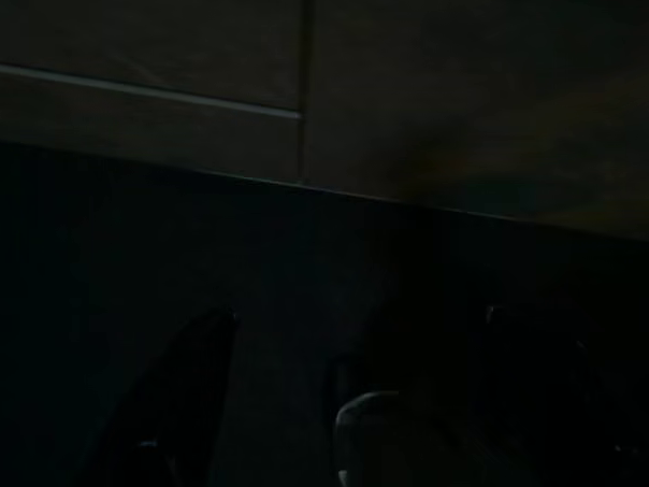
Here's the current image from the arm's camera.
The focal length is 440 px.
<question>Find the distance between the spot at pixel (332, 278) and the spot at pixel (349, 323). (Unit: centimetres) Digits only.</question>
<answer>6.9</answer>
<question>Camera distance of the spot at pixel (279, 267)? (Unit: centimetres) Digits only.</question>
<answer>63.9</answer>
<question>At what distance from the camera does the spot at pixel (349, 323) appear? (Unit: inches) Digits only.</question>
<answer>25.2</answer>
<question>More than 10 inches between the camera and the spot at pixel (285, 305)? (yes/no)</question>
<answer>Yes</answer>
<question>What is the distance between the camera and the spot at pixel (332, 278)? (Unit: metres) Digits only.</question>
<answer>0.642</answer>
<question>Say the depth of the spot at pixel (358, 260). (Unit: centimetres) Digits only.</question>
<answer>64.5</answer>
